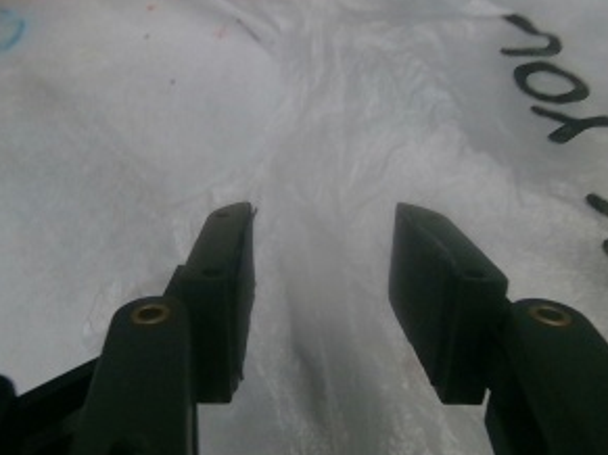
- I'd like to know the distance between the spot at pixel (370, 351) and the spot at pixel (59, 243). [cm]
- 10.5 centimeters
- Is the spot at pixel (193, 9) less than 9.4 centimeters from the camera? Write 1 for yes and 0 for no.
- 0
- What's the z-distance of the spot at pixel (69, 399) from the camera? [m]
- 0.066 meters
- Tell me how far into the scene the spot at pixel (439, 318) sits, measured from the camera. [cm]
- 8.0 centimeters
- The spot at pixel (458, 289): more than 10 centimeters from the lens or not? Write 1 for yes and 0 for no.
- 0
